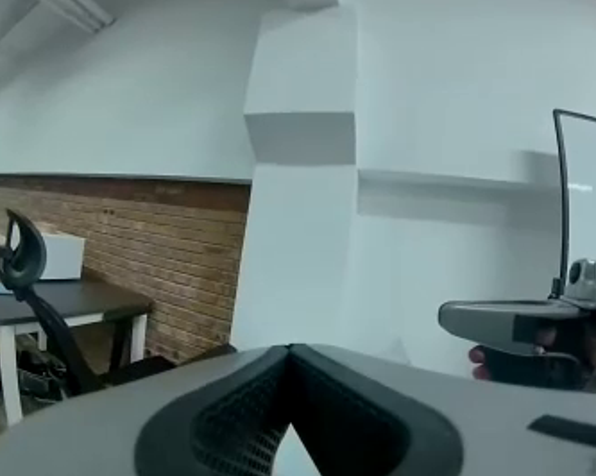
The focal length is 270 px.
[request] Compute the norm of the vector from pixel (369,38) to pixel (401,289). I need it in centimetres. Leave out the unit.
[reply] 111.0
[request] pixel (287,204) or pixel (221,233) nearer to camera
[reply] pixel (287,204)
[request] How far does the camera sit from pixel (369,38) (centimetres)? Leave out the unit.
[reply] 102.2
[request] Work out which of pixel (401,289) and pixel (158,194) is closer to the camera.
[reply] pixel (401,289)
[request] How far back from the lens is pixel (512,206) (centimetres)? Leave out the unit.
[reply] 98.5
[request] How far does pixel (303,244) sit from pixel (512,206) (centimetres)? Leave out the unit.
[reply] 90.4
